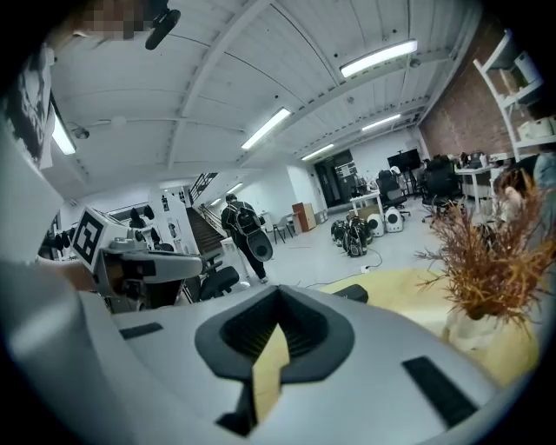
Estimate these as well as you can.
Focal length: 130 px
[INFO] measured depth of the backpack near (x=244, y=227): 1.81 m
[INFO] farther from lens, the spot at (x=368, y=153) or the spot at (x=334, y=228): The spot at (x=368, y=153)
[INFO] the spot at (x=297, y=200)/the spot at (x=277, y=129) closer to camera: The spot at (x=277, y=129)
